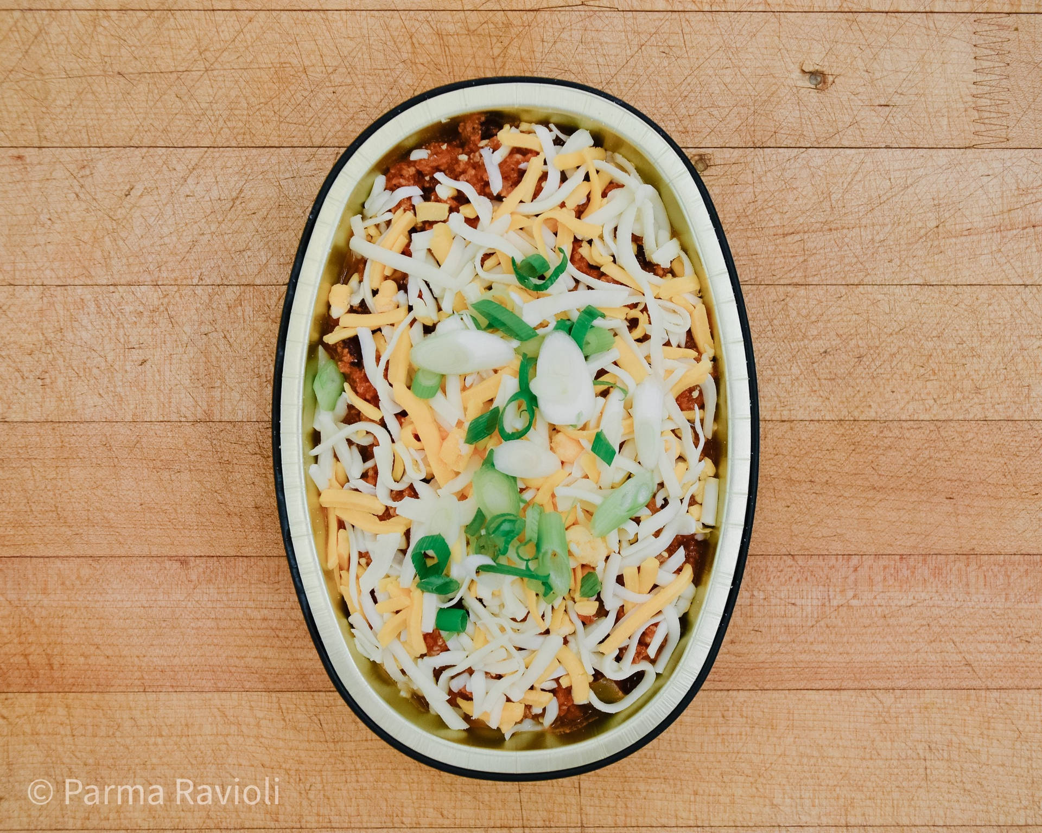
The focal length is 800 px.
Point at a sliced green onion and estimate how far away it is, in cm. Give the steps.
Pixel: (553, 554)
Endpoints: (548, 512), (559, 596)
Span in pixels = sqrt((559 - 548)^2 + (596 - 512)^2) = 85 px
Real span: about 2.5 cm
Distance = focal length * real span / span in pixels = 800 * 2.5 / 85 = 23.5 cm
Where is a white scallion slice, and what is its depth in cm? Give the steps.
Pixel: (463, 353)
Endpoints: (411, 353), (513, 351)
Span in pixels = sqrt((513 - 411)^2 + (353 - 351)^2) = 102 px
Real span: about 3.1 cm
Distance = focal length * real span / span in pixels = 800 * 3.1 / 102 = 24.3 cm
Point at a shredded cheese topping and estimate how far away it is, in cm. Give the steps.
Pixel: (556, 466)
Endpoints: (514, 732), (522, 124)
Span in pixels = sqrt((522 - 514)^2 + (732 - 124)^2) = 608 px
Real span: about 19.0 cm
Distance = focal length * real span / span in pixels = 800 * 19.0 / 608 = 25.0 cm
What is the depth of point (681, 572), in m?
0.258
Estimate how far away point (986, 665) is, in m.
0.310
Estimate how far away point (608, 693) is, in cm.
26.5
